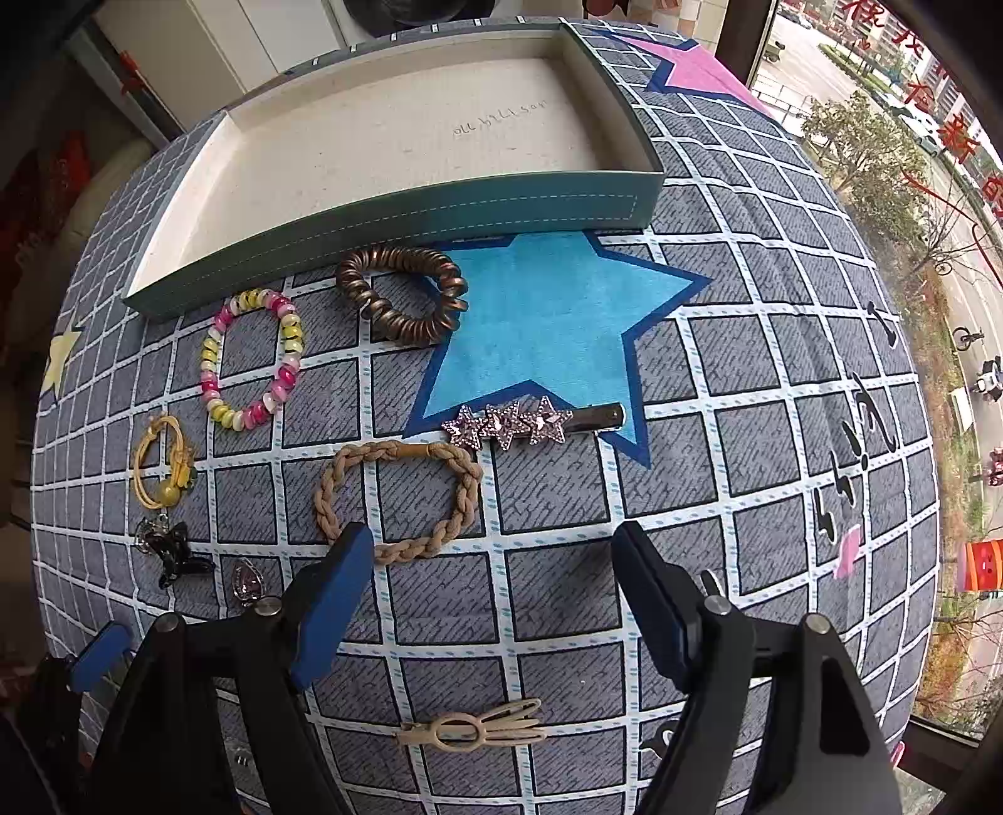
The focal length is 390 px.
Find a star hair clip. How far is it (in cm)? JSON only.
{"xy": [520, 424], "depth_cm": 12.9}
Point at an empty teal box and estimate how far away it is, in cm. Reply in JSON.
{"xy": [401, 207], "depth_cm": 13.0}
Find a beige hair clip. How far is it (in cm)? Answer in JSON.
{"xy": [470, 731], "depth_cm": 11.1}
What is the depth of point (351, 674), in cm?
12.1
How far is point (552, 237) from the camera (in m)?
0.152
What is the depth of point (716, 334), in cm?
13.6
